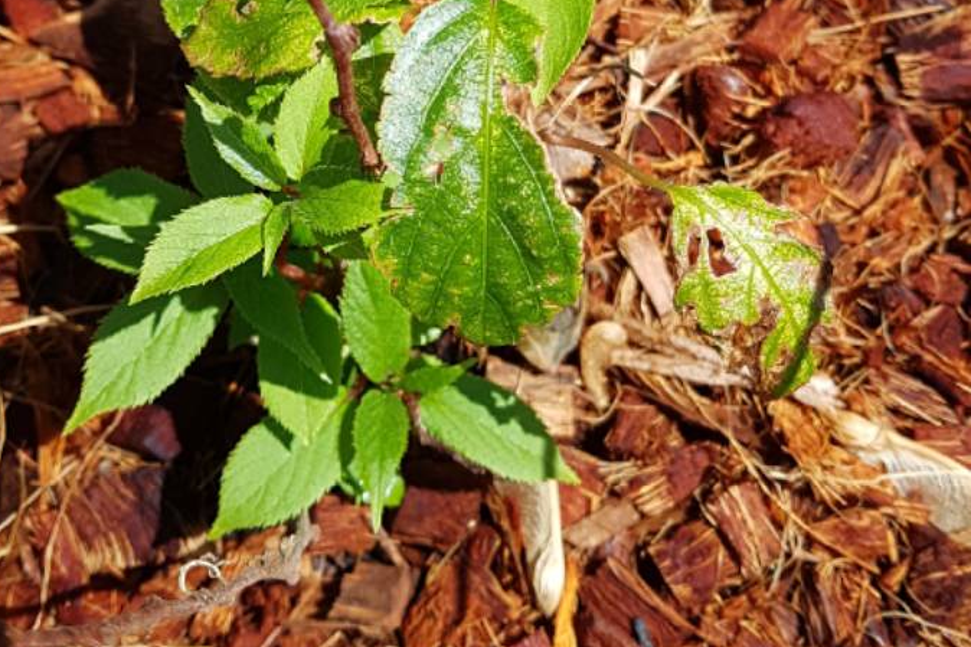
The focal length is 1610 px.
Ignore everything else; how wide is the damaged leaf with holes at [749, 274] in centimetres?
3.7 cm
